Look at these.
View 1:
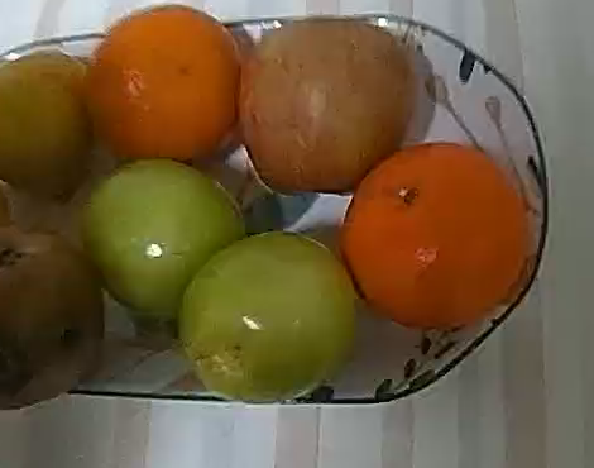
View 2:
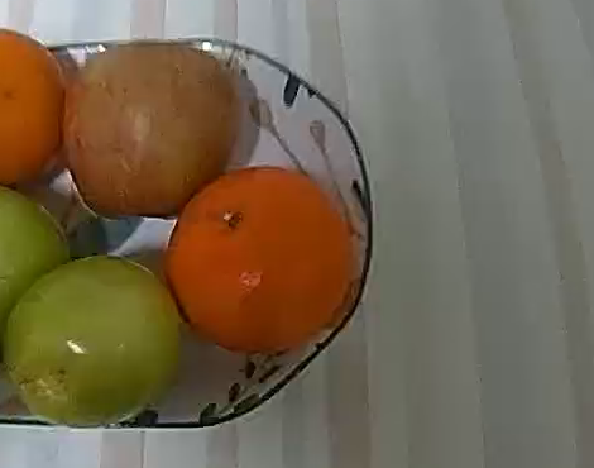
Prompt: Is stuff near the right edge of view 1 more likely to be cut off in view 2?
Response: no

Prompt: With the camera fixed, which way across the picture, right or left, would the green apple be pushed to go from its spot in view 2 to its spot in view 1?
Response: right

